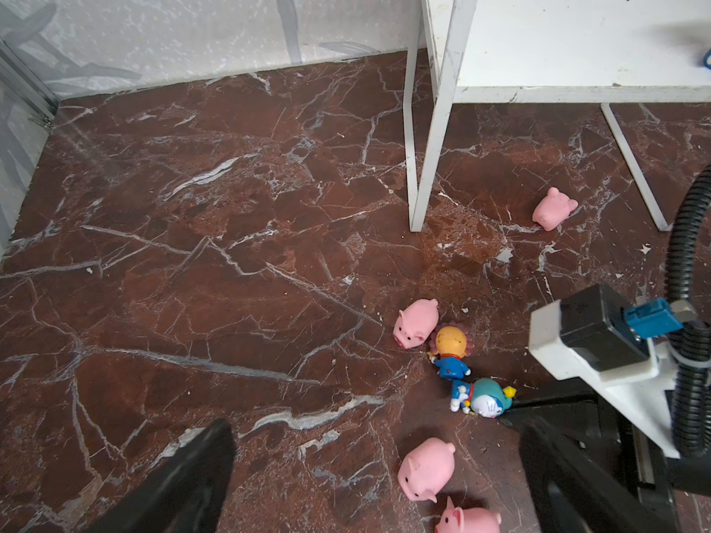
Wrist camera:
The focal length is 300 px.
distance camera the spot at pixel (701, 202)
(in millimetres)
113 millimetres
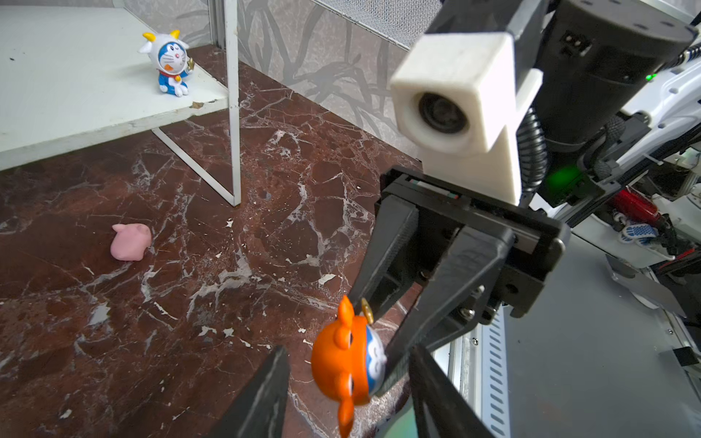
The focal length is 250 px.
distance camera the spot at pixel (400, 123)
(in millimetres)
94 millimetres
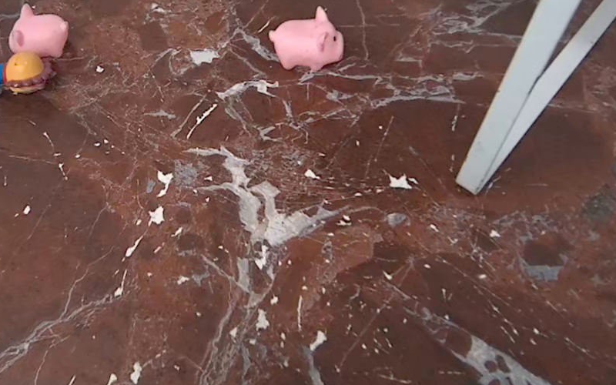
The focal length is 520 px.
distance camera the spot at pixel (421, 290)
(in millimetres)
297 millimetres
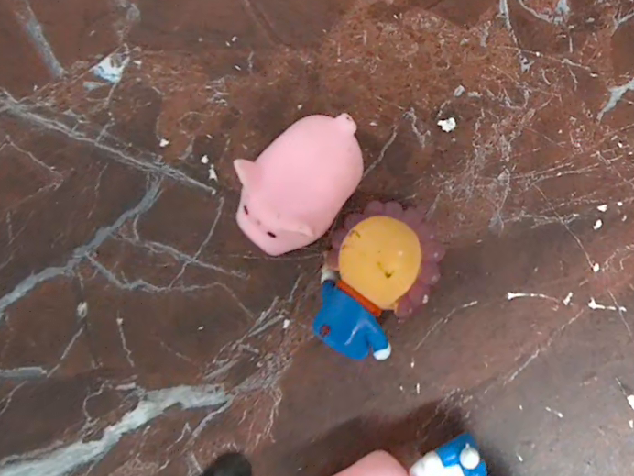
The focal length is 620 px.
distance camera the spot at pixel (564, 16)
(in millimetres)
215 millimetres
